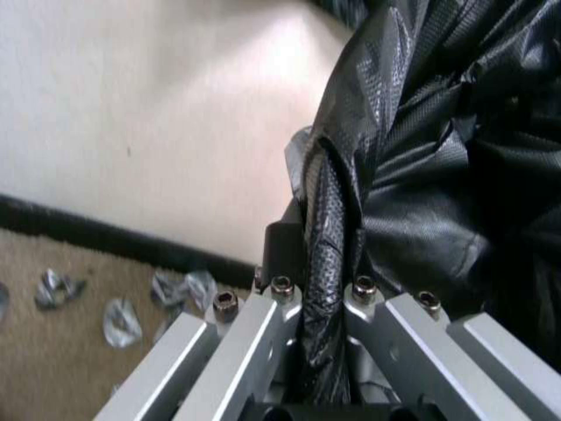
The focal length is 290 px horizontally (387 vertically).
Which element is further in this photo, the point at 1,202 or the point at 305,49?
the point at 1,202

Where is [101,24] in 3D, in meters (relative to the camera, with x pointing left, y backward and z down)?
(0.183, -0.287, -0.144)

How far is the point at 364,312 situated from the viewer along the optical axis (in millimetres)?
96

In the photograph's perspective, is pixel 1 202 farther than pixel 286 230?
Yes

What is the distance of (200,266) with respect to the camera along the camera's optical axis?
1.647ft

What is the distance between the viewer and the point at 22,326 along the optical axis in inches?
13.99

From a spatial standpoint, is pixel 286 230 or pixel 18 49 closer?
pixel 286 230

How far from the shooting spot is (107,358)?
1.240 feet

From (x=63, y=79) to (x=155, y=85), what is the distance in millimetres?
98

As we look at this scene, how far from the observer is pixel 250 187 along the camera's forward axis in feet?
1.389

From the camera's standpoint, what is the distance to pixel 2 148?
13.80 inches

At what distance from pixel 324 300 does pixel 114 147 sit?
0.362 metres

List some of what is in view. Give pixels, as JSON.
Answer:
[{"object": "trash bag", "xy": [326, 223]}]

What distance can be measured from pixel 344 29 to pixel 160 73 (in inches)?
8.25

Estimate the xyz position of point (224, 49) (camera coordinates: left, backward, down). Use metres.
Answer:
(0.062, -0.314, -0.135)

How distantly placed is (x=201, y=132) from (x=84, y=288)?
247 millimetres

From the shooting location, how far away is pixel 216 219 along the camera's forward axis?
45.2 cm

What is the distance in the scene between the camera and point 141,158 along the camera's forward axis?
1.244 ft
